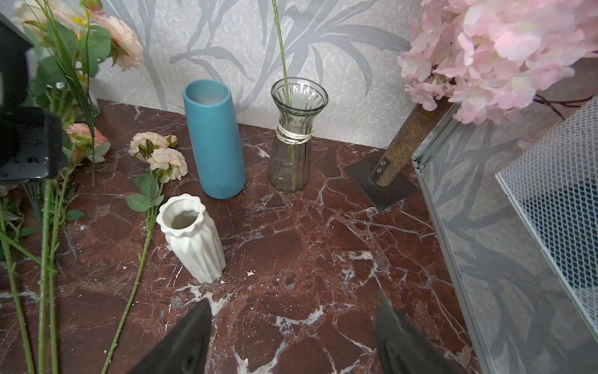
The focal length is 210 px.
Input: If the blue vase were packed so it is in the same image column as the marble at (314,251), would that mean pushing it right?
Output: yes
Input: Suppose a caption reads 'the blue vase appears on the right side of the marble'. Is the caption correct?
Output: no
